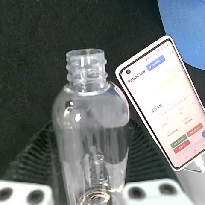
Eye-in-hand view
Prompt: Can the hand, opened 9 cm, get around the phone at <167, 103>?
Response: Yes

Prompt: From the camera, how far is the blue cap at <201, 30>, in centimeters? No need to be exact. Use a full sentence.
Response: In camera coordinates, the blue cap at <201, 30> has a depth of 21 cm.

